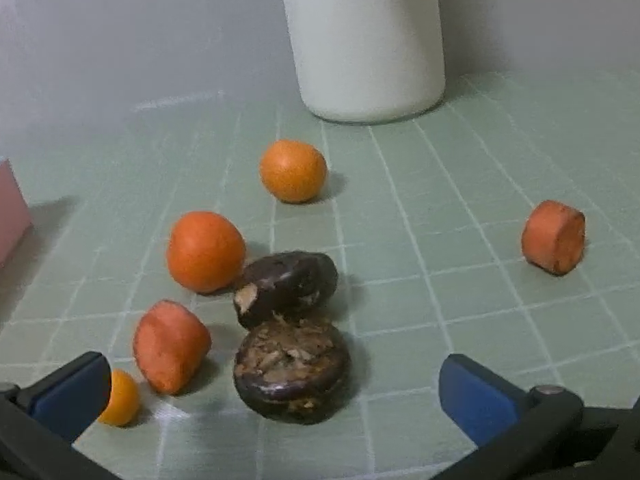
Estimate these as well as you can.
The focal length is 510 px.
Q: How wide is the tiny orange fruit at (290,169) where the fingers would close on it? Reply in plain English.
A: 4 centimeters or so.
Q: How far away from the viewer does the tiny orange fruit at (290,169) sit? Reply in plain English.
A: Roughly 29 centimeters from the viewpoint.
